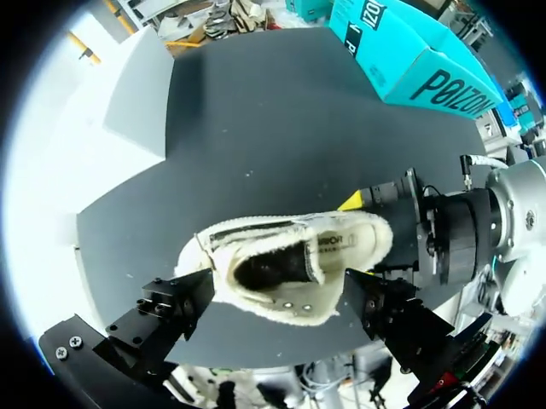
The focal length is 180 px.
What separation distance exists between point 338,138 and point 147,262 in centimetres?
36.8

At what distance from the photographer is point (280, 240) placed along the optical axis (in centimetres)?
13.9

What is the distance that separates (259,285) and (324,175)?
0.162 metres

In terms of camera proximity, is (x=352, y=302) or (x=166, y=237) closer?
(x=352, y=302)

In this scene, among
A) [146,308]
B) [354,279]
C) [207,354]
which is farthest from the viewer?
[207,354]

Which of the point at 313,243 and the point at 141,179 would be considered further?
the point at 141,179

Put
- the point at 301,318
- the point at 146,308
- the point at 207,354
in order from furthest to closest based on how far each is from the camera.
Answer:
the point at 207,354
the point at 301,318
the point at 146,308

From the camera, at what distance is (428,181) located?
0.753 ft

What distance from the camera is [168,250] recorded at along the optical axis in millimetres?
238

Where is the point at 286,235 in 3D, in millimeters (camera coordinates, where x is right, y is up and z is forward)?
(6, -20, 139)

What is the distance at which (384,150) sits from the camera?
236mm

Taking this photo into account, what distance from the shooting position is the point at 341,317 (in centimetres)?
22.3

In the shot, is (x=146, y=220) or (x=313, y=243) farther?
(x=146, y=220)

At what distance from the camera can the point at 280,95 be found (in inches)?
9.73

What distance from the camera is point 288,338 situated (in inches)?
8.82

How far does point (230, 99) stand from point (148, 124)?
140mm

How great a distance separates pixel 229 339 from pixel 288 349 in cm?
9.7

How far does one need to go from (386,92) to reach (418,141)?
0.345ft

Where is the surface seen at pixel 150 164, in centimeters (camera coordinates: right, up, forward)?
(-21.0, 7.5, 23.6)

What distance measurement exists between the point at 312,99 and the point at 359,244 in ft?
0.749

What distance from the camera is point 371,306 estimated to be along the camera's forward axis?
0.068 m

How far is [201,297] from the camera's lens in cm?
8.4

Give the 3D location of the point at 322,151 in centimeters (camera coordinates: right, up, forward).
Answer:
(6.2, 8.2, 23.9)
